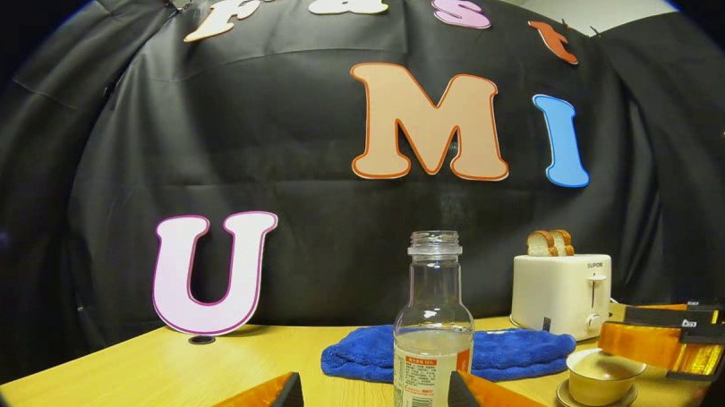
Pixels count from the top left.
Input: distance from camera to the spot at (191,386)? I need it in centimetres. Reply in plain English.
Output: The spot at (191,386) sits 22.8cm from the camera.
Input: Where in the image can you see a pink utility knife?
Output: I can't find the pink utility knife in this picture.
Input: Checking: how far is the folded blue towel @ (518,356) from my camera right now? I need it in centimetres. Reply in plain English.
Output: In camera coordinates, the folded blue towel @ (518,356) has a depth of 25.6cm.
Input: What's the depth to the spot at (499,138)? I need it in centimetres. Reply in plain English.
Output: The distance between the lens and the spot at (499,138) is 57.6cm.
